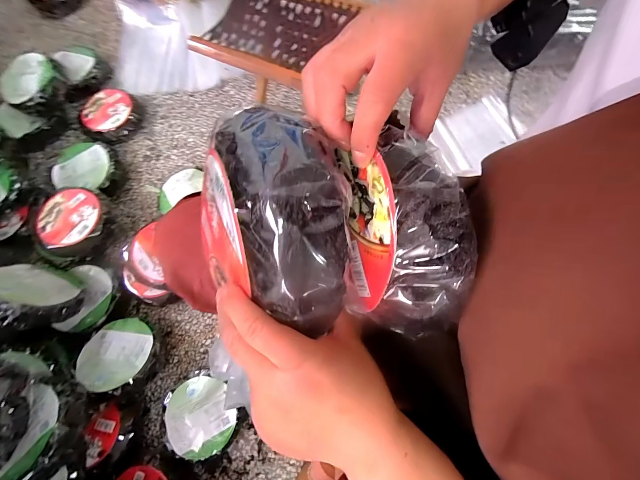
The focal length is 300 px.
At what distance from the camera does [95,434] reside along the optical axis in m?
0.625

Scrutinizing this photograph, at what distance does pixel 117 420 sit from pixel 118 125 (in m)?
0.778

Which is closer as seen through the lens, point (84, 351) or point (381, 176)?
point (381, 176)

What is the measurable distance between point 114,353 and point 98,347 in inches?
1.68

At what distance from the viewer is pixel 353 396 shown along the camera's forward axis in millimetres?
174

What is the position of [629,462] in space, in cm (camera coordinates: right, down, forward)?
(13.6, 9.8, 13.0)

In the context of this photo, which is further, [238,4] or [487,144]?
[487,144]

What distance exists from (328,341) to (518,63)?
0.911ft

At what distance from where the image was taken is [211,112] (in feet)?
3.083

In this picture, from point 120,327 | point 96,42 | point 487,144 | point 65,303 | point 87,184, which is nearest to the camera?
point 65,303

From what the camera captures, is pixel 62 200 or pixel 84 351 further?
pixel 62 200

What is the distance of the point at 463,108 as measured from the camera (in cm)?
91.3

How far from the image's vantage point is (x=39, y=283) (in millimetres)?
622

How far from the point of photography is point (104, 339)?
2.192 feet

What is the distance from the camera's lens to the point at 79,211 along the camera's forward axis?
70.8 cm

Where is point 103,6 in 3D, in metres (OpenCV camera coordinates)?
(-0.808, -0.873, 1.110)

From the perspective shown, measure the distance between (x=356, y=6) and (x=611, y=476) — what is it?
849 mm

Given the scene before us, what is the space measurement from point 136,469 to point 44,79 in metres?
1.026

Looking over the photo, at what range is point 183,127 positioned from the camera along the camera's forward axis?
93.2 centimetres

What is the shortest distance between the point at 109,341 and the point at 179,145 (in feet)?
1.870

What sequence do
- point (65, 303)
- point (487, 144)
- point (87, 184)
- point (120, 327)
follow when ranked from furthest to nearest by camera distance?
point (487, 144) → point (87, 184) → point (120, 327) → point (65, 303)

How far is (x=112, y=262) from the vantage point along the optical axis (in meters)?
0.814

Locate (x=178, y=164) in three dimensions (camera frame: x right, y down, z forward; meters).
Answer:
(-0.423, -0.226, 0.889)
